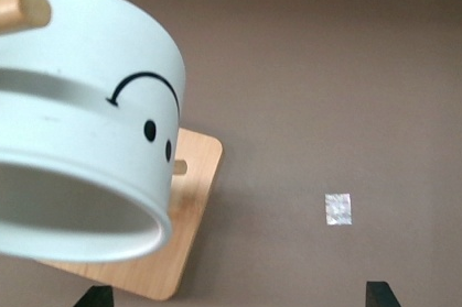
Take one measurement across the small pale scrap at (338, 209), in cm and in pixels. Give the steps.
True size ≈ 3.0 cm
Opposite edges: (338, 194), (338, 225)
Size in the image = 225 − 194 = 31 px
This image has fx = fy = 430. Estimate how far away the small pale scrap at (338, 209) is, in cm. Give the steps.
Depth = focal length × true size / size in the image = 430 × 3.0 / 31 = 41.6 cm
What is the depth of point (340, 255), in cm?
40.3
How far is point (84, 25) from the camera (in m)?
0.15
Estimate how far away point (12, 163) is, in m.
0.12
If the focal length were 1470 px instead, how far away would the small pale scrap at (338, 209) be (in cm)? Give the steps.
Depth = focal length × true size / size in the image = 1470 × 3.0 / 31 = 142.3 cm
